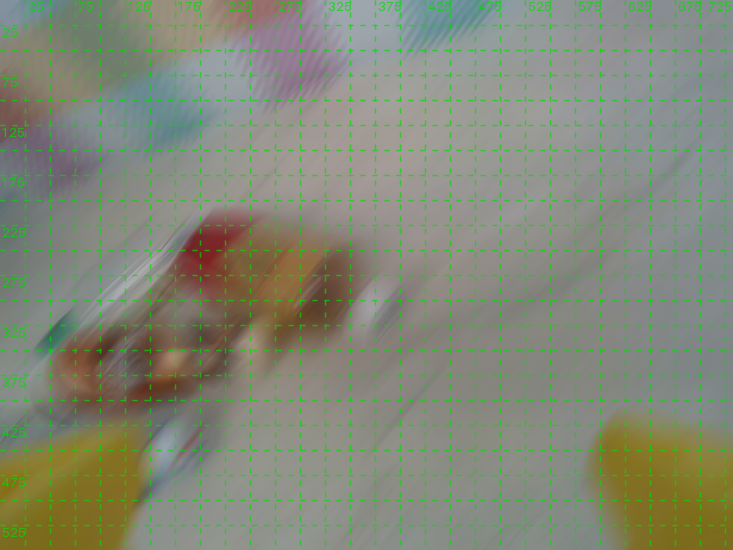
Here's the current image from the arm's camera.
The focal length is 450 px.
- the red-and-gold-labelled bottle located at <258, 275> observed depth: 11.6 inches
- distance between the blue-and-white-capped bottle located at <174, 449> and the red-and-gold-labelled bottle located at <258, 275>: 4.7 inches
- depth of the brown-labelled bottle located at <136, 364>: 12.0 inches
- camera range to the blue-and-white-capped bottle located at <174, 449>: 10.8 inches
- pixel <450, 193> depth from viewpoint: 14.2 inches
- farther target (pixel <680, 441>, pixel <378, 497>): Pixel <378, 497>
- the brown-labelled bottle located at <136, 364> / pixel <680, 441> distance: 12.2 inches
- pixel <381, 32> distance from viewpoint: 19.0 inches
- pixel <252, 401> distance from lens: 12.7 inches
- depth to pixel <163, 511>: 11.9 inches
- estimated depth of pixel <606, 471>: 3.5 inches
